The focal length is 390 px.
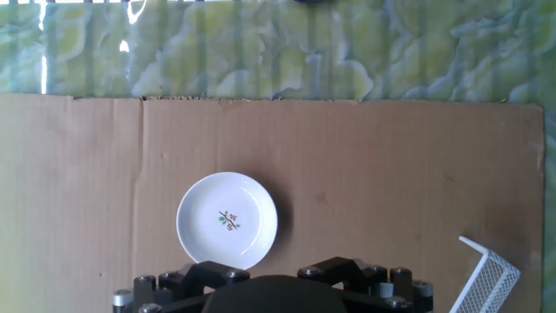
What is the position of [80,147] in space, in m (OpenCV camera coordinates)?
(-0.209, -0.006, 0.412)

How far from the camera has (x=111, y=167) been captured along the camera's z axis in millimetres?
413

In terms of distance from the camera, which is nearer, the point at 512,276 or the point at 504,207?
the point at 512,276

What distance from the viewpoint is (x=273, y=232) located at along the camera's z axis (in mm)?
401

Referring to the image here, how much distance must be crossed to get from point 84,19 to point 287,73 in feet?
0.732

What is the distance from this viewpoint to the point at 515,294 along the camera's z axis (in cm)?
42.4

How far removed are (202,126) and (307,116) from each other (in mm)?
111

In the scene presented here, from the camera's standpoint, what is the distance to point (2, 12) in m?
0.417

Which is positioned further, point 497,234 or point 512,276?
point 497,234

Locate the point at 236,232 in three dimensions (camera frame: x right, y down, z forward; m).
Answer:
(-0.046, 0.083, 0.412)

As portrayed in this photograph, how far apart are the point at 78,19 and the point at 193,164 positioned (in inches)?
7.74

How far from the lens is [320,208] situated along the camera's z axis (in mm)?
419

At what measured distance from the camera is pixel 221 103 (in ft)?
1.370

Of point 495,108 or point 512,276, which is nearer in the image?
point 512,276

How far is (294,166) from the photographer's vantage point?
41.8 centimetres

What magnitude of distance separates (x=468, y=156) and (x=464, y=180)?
0.027 meters

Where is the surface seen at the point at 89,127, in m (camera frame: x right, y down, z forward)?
(-0.199, -0.027, 0.412)

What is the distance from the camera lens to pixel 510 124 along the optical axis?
16.75 inches

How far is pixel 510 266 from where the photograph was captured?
1.297 feet

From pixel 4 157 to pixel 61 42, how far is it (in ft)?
0.440

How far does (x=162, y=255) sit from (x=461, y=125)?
0.347m
